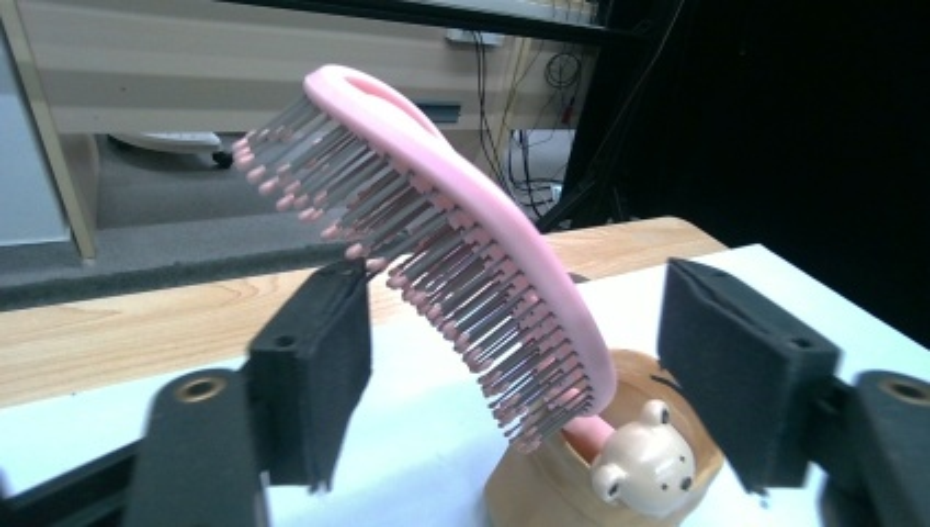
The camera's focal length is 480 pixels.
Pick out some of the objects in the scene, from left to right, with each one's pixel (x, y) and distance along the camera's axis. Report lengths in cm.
- white power strip: [457, 36], 132.3 cm
- black cable: [483, 132], 155.5 cm
- wooden cup: [549, 486], 17.4 cm
- black cable: [556, 64], 153.8 cm

